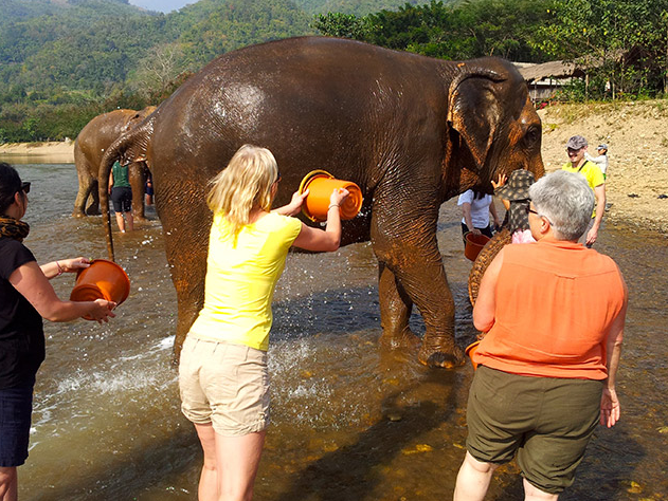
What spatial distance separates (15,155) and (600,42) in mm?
50668

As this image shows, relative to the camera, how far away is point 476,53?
170ft

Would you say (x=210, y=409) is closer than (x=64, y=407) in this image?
Yes

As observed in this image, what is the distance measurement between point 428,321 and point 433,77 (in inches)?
82.9

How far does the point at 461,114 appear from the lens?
476cm

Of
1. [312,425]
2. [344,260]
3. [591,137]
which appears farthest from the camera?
[591,137]

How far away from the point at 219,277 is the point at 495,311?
1.25 meters

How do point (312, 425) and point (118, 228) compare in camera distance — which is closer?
point (312, 425)

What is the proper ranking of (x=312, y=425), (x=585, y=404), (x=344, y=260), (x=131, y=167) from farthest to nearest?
(x=131, y=167) → (x=344, y=260) → (x=312, y=425) → (x=585, y=404)

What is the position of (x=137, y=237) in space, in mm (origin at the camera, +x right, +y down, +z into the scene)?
(-4148, -280, 11797)

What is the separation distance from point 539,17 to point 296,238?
58.9 metres

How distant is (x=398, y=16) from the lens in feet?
165

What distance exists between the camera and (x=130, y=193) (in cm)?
1179

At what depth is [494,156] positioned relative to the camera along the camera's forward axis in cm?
519

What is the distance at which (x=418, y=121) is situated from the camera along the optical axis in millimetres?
4638

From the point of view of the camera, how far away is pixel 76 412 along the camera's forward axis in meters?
4.35

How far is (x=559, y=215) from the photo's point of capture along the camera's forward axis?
2.41 m

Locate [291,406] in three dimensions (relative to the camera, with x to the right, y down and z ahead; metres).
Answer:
(-0.33, 1.22, 4.45)

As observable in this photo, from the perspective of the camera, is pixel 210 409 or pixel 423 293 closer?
pixel 210 409

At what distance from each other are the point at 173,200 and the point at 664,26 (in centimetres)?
3232

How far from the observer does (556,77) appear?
1444 inches

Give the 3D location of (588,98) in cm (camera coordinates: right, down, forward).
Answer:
(1377, -825, 3111)

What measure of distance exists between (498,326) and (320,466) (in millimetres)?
1747
